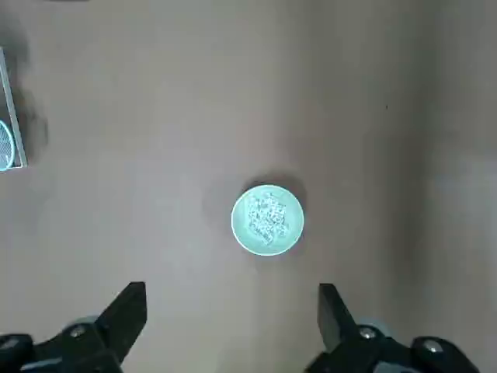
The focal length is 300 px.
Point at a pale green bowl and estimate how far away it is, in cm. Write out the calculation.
Location: (249, 240)
Edge pixels: (231, 220), (304, 220)
Span in pixels = 304 - 231 = 73 px
Actual span ≈ 13.6 cm
Distance = focal length × actual span / span in pixels = 300 × 13.6 / 73 = 55.9 cm
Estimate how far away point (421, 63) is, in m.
0.572
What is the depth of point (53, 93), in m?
0.577
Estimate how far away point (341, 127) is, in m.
0.588
